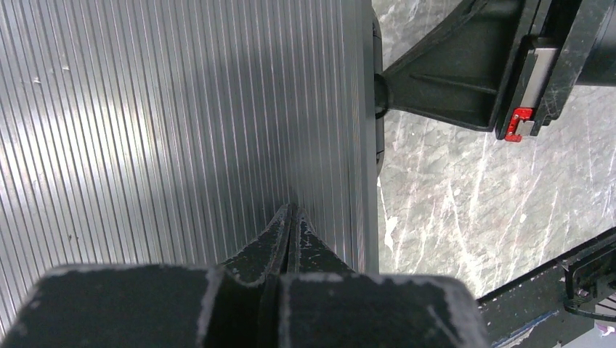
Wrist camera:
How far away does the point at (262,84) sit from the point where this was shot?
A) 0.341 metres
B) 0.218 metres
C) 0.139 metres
C

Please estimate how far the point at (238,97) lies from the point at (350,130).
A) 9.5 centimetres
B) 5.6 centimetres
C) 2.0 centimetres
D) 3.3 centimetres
B

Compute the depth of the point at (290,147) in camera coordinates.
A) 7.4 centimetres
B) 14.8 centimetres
B

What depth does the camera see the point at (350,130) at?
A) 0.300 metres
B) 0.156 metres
B

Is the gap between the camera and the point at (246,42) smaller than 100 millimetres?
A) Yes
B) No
B

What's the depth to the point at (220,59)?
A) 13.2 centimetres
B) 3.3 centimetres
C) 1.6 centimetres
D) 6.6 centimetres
A

